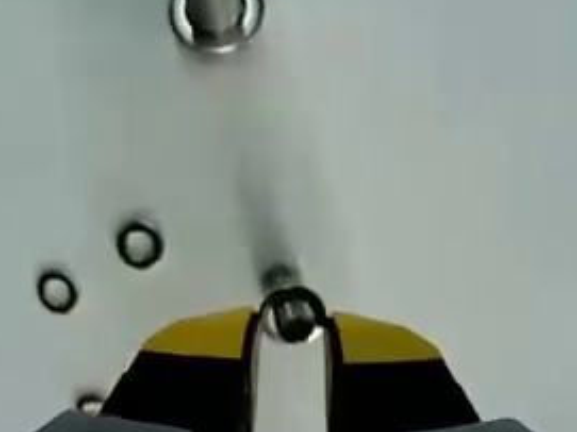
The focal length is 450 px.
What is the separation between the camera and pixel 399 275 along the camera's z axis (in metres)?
0.183

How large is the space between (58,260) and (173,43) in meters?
0.103

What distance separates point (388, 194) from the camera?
0.593 ft

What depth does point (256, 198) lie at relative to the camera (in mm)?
176

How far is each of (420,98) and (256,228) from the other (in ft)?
0.283

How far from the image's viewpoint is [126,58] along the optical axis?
168mm

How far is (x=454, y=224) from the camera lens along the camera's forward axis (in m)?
0.184

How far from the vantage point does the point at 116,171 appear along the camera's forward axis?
0.560 feet

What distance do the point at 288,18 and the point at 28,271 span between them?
0.154 metres

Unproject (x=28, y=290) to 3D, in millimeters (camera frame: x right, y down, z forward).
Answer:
(-109, 37, 170)

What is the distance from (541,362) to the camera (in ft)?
0.634

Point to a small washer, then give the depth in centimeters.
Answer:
(294, 313), 12.8 centimeters

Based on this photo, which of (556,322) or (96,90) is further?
(556,322)

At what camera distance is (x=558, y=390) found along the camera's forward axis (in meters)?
0.196

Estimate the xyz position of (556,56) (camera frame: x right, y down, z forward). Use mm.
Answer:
(134, -72, 185)
